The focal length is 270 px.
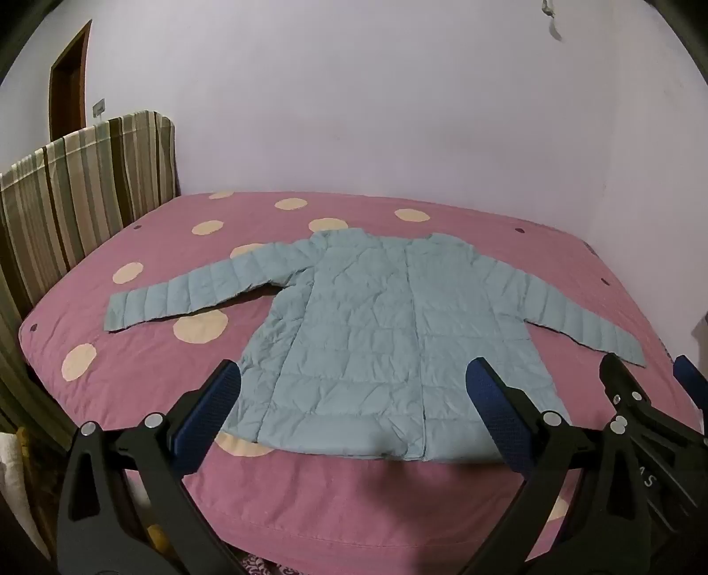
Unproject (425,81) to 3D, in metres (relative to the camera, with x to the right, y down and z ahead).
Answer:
(0.239, -0.690, 0.699)

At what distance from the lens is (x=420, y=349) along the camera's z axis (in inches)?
14.78

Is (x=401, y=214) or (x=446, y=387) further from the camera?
(x=401, y=214)

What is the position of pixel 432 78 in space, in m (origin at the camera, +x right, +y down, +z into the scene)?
(0.266, -0.699, 0.686)

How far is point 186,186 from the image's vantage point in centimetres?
108.6

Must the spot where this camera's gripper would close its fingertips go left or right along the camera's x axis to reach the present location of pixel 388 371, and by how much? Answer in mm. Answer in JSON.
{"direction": "right", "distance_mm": 46}

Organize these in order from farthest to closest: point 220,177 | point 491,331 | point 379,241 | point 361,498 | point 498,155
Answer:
point 220,177
point 498,155
point 379,241
point 491,331
point 361,498

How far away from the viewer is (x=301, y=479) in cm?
23.5

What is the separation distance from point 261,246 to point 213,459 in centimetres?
51.7

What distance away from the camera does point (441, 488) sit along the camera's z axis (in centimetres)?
22.4

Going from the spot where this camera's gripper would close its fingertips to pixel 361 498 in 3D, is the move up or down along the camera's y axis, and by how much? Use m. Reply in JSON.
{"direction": "down", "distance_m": 0.182}

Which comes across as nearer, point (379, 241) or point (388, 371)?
point (388, 371)

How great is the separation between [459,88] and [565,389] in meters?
0.910

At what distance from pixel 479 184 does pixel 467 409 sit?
84.0 centimetres

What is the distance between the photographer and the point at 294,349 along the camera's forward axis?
0.369m

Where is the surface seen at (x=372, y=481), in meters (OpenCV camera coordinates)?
(0.021, 0.204, 0.236)

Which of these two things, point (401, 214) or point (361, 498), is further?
point (401, 214)

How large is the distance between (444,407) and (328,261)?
36.8 centimetres

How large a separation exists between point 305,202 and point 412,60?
0.632m

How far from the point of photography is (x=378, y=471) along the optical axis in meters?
0.245

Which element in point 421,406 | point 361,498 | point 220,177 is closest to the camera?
point 361,498

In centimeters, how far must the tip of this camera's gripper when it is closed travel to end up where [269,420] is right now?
21.1

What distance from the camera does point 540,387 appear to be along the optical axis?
0.309 metres

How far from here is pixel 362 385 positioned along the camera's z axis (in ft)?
1.062

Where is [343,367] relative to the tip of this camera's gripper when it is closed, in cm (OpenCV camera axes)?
(-1.2, 6.9, 21.5)

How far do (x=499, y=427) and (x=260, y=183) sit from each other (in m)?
1.141

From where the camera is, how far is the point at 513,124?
709 mm
